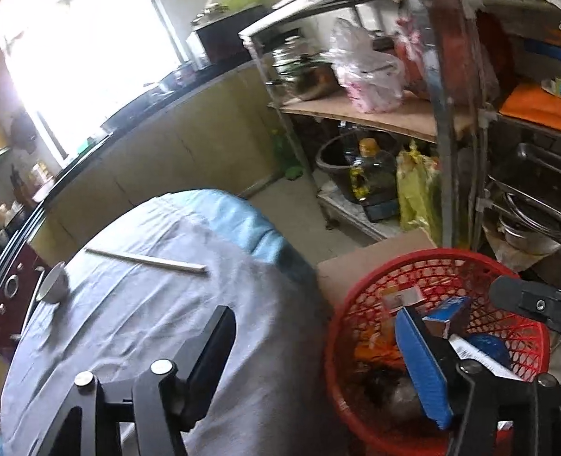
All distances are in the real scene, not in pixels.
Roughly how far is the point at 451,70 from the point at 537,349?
425 mm

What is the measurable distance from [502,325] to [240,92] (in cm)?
148.4

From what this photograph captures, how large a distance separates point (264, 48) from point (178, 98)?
1.807ft

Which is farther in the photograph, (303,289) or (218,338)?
(303,289)

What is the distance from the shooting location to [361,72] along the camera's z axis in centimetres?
49.2

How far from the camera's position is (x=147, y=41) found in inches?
59.66

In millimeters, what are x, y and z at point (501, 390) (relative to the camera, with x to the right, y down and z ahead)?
(65, 49, 55)

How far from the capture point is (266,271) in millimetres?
293

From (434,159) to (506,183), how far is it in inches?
7.46

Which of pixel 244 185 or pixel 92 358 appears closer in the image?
pixel 92 358

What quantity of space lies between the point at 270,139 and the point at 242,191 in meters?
0.34

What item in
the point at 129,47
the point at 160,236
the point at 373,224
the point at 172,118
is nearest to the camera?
the point at 160,236

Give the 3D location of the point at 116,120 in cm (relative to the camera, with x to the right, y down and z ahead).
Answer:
(-89.3, -57.1, 126.6)

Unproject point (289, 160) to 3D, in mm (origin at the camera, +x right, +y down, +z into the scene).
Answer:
(47, -389, 1615)

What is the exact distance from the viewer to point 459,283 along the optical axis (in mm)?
301

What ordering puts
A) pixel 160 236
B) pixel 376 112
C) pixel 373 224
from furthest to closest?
pixel 373 224
pixel 376 112
pixel 160 236

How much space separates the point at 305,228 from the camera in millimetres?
1304

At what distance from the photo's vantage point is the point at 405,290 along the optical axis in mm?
310

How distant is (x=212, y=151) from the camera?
1461 millimetres

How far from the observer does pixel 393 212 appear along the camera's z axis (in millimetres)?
817

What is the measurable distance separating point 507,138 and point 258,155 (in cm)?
126.2

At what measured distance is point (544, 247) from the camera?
38.3cm

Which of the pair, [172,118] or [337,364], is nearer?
[337,364]
